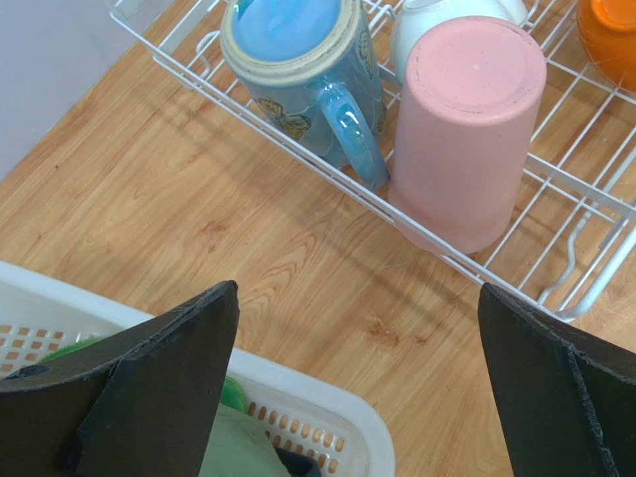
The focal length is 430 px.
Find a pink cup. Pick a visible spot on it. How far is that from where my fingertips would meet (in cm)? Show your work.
Where the fingertips would meet: pixel (357, 297), depth: about 14.9 cm
Pink cup: pixel (476, 63), depth: about 18.7 cm
Forward = object depth - fingertip depth = 18.7 - 14.9 = 3.8 cm
Right of the fingertips: about 5.2 cm
Down from the fingertips: about -9.7 cm
Total distance = sqrt(forward^2 + right^2 + down^2) = sqrt(3.8^2 + 5.2^2 + (-9.7)^2) = 11.6 cm
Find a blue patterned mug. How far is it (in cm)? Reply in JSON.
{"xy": [296, 42], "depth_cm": 23.1}
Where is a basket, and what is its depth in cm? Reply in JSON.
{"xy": [7, 313], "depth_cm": 33.7}
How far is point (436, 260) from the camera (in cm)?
35.0
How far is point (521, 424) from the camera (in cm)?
11.1
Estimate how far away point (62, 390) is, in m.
0.062
